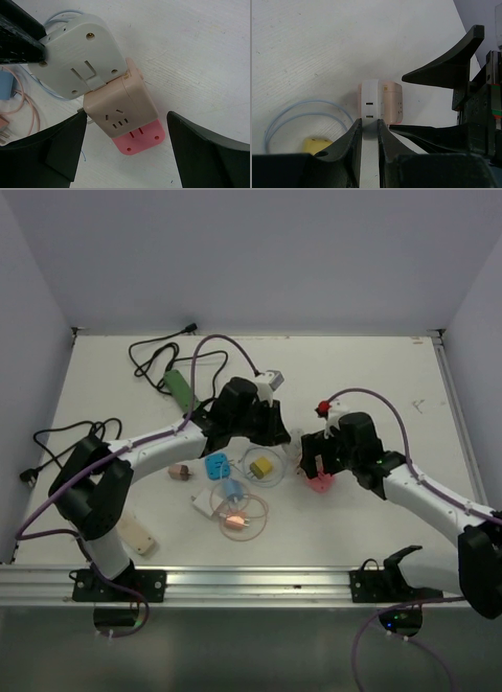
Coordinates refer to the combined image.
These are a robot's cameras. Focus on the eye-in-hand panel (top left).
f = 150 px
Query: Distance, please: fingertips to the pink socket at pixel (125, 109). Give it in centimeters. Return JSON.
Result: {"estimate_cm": 1.2}
